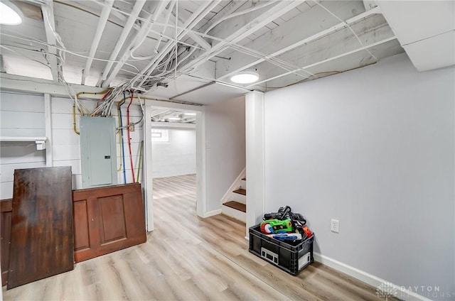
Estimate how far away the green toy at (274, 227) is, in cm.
225.8
